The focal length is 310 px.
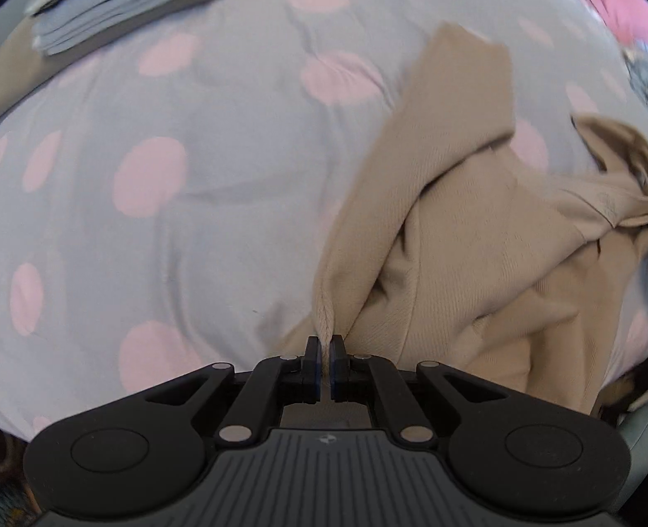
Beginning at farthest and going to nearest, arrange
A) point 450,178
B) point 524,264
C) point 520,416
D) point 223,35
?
point 223,35
point 450,178
point 524,264
point 520,416

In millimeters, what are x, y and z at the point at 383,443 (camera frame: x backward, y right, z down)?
(-56, 12, 38)

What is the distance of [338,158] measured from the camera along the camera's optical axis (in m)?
0.217

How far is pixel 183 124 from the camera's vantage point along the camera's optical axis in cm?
22.1

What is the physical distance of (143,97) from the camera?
227 mm

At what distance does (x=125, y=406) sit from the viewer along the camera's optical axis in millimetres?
60

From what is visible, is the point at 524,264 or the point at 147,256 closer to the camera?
the point at 524,264

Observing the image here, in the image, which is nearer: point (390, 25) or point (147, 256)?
point (147, 256)

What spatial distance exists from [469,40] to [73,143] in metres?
0.419

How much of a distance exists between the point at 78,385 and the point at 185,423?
225mm

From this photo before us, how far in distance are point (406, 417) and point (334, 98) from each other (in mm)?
237

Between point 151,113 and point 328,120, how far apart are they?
0.529 ft

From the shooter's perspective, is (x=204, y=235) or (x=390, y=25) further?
(x=390, y=25)

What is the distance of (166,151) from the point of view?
0.216 metres

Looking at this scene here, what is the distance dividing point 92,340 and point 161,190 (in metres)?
0.134

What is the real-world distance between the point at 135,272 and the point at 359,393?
18.9cm

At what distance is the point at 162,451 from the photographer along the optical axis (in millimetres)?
49

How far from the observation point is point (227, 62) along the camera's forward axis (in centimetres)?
23.5

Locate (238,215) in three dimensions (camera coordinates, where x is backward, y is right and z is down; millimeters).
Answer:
(-208, -60, -34)

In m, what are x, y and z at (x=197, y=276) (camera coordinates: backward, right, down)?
(-0.200, -0.087, 0.009)

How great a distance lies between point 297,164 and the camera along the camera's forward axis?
215 millimetres

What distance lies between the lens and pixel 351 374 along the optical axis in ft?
0.324

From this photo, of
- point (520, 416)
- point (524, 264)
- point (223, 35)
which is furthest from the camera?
point (223, 35)
